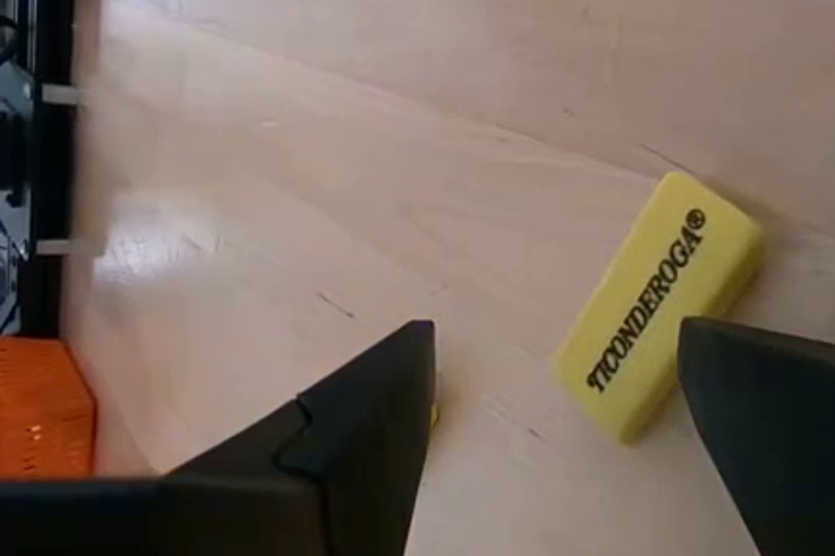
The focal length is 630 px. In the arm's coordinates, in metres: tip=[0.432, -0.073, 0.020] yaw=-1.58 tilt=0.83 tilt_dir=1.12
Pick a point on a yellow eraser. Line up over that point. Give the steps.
Yellow eraser: pixel (657, 304)
Spot straight below the gripper: (624, 333)
Gap right in the image: about 0.007 m
Gap up in the image: about 0.006 m
Image right, in the arm's axes = (cos(yaw), sin(yaw)) = (cos(-1.58), sin(-1.58)) = (-0.009, -1.000)
Image up, in the arm's axes = (-sin(yaw), cos(yaw)) = (1.000, -0.009)
Move = gap right * image right + gap up * image up = 0.007 * (-0.009, -1.000) + 0.006 * (1.000, -0.009) = (0.006, -0.007) m
Target = tip + move = (0.432, -0.073) + (0.006, -0.007) = (0.438, -0.080) m
Length of the move = sqrt(0.006^2 + (-0.007)^2) = 0.009 m
Lined up already (within 0.02 m)? 0.009 < 0.02, so yes
